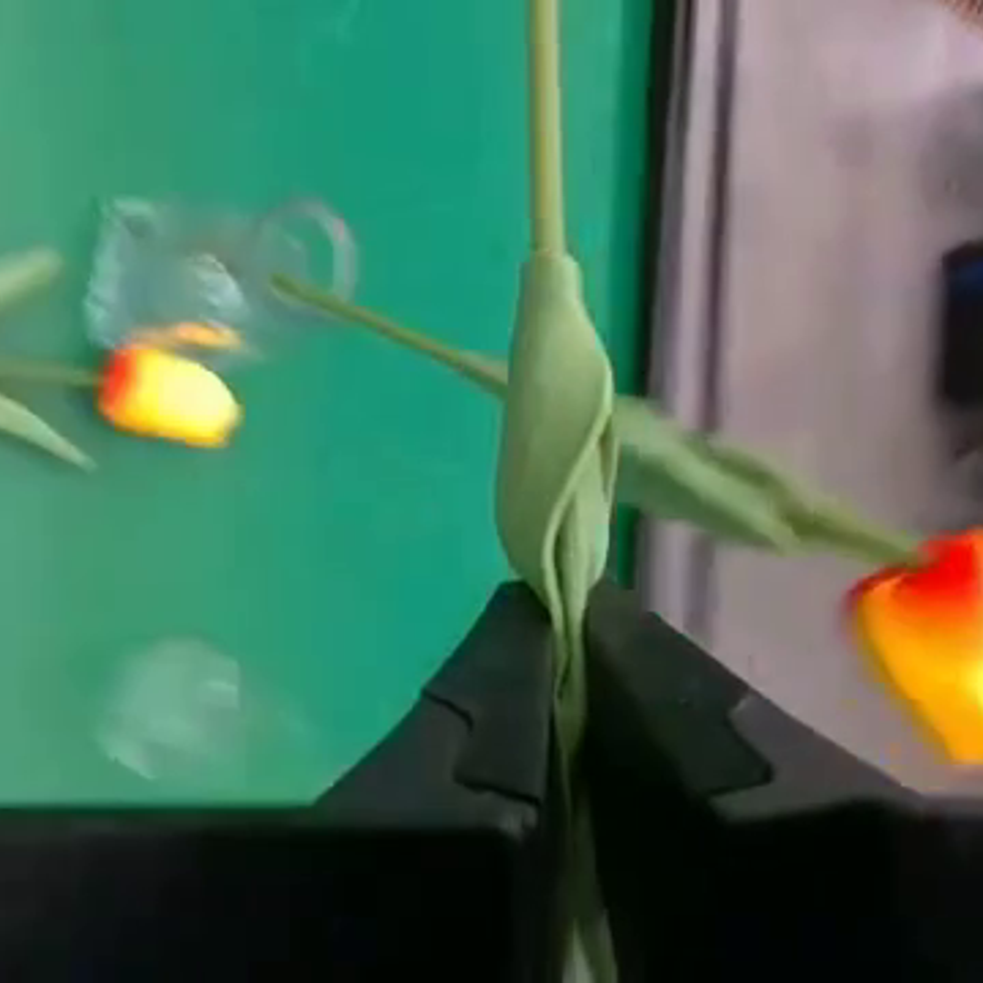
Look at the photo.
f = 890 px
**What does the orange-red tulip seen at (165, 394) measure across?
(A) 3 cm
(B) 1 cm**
A

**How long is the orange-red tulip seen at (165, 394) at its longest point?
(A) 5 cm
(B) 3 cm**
A

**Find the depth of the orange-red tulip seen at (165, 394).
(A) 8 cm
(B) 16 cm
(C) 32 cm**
C

